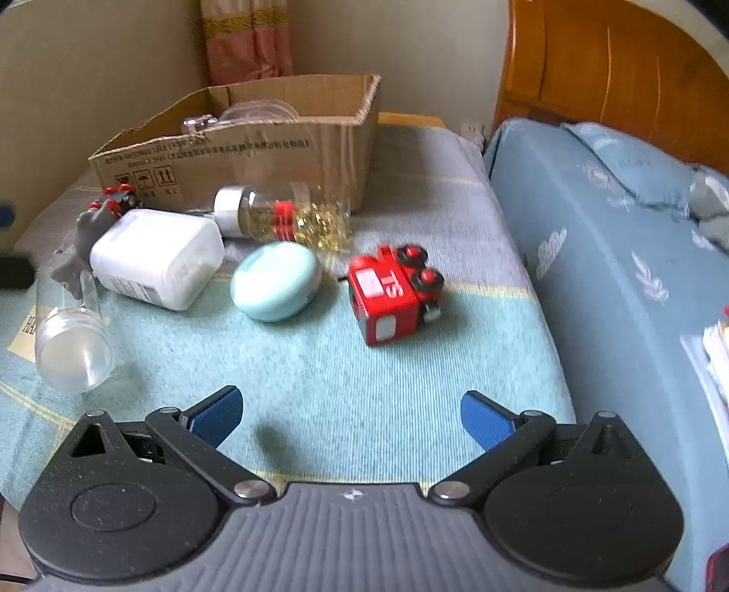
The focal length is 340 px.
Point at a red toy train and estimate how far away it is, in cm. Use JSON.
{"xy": [396, 293], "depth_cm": 17.5}
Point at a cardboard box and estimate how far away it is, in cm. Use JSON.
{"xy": [176, 171], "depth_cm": 23.2}
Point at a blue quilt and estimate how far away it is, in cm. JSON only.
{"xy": [335, 408], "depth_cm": 16.3}
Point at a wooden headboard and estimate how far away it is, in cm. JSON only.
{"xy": [578, 70], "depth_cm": 68.6}
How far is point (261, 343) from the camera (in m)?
0.188
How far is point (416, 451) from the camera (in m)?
0.149
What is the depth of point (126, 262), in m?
0.179
